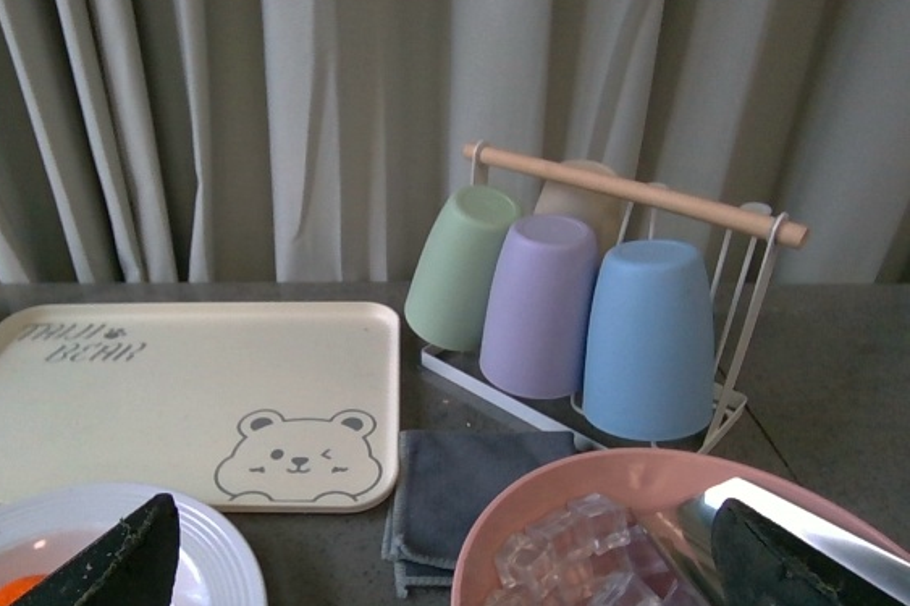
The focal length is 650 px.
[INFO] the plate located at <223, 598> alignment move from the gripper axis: 9.9 cm to the left and 20.6 cm down.
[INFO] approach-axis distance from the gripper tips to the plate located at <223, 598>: 15.9 cm.
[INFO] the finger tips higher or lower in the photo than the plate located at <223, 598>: Higher.
